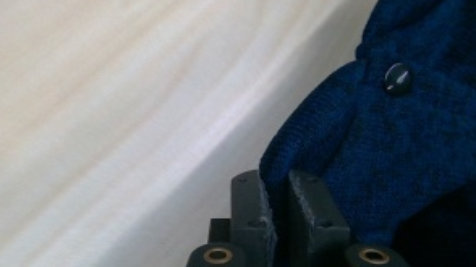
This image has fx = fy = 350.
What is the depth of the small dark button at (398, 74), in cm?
11.3
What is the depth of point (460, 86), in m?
0.13
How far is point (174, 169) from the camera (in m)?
0.16
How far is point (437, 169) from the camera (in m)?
0.12
